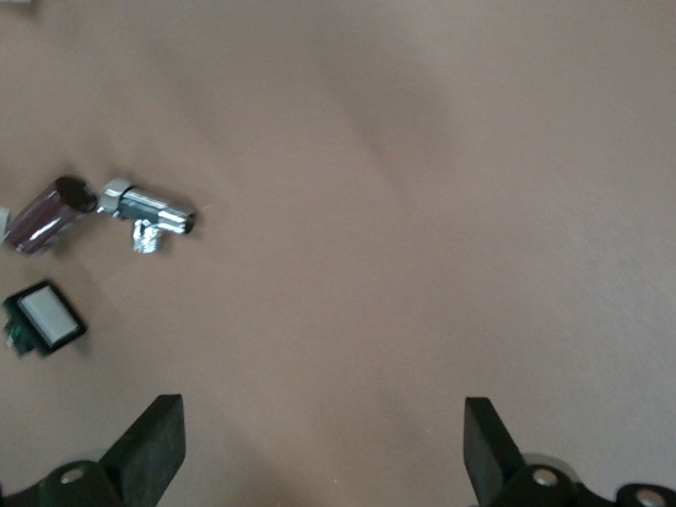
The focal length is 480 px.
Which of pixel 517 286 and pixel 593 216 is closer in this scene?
pixel 593 216

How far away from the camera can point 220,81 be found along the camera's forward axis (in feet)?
0.93

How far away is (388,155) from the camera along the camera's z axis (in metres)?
0.27

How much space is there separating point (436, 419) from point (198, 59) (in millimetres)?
272

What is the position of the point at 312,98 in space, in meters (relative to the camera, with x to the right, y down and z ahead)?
(-0.015, -0.089, 0.273)

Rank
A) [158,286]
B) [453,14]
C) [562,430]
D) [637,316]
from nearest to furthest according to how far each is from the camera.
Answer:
[453,14] < [637,316] < [562,430] < [158,286]

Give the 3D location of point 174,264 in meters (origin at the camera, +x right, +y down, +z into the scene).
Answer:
(-0.112, 0.007, 0.332)

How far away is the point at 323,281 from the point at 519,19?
0.18m

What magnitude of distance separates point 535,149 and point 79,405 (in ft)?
1.30

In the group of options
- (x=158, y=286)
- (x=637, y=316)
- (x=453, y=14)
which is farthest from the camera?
(x=158, y=286)

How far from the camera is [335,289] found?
1.001ft

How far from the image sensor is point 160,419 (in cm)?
13.6

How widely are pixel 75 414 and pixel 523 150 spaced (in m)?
0.40

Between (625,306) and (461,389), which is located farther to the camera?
(461,389)

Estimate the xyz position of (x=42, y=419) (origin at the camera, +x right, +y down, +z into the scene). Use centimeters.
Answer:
(-25.4, 14.2, 41.6)

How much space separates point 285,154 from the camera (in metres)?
0.29

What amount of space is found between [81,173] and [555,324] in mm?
324

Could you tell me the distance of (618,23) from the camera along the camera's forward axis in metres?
0.22

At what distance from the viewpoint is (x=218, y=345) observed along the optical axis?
34.3 centimetres

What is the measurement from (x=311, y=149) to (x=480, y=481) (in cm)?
20.4

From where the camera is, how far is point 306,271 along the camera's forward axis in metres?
0.31

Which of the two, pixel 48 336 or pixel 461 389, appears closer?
pixel 461 389

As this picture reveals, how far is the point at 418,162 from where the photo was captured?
268 mm
